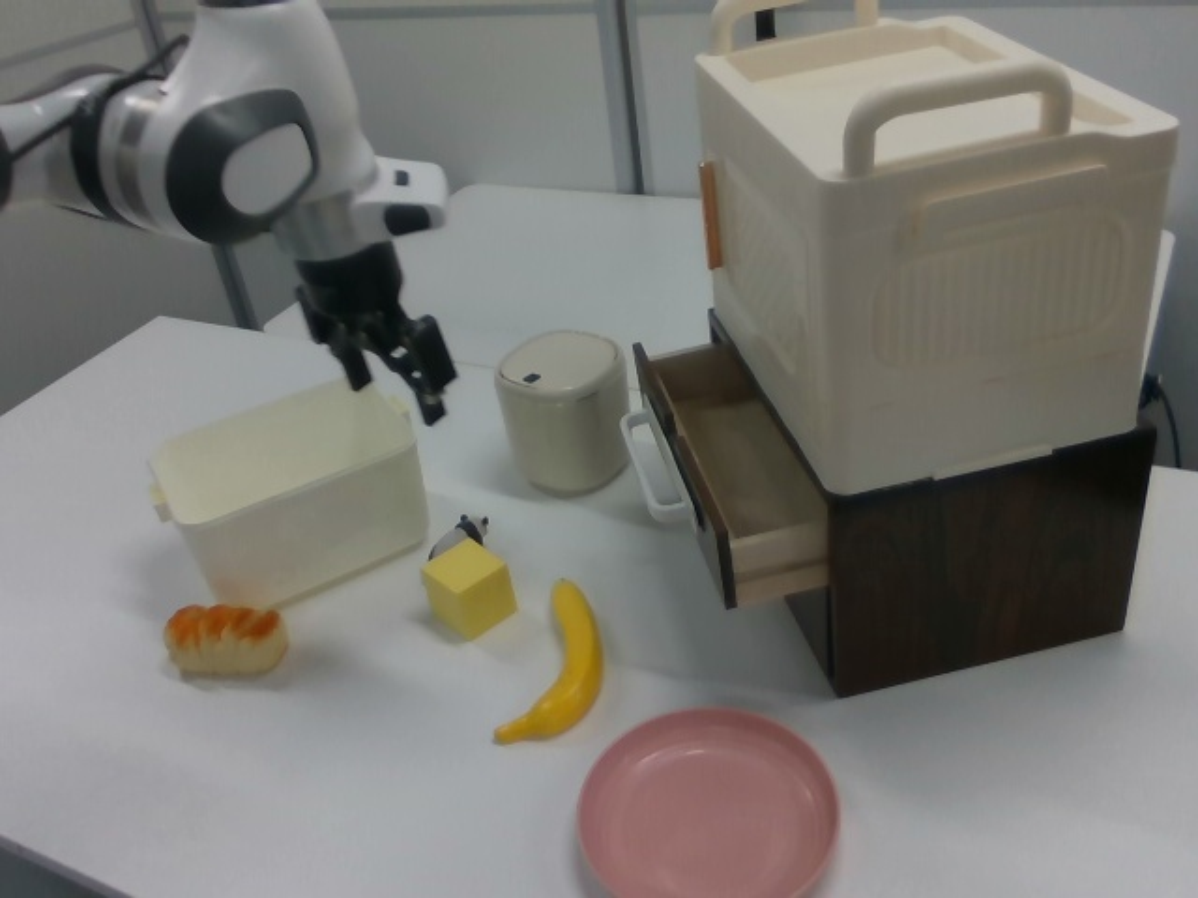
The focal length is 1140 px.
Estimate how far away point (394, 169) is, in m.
0.831
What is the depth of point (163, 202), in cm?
69.0
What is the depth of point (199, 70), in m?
0.698
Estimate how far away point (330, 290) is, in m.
0.841
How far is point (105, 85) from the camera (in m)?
0.730
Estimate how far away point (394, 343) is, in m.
0.883
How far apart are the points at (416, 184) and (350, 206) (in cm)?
5.3
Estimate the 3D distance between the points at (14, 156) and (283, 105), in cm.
16.7
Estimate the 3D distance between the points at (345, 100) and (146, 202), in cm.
15.1
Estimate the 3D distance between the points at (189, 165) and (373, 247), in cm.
18.0
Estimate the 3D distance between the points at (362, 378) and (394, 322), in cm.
12.2
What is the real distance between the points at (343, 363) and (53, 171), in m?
0.286
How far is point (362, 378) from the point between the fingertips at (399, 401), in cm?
4.5
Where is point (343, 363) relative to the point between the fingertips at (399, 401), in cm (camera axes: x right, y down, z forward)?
-4.7, -3.1, -0.2
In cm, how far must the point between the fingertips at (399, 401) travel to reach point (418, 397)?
5.9
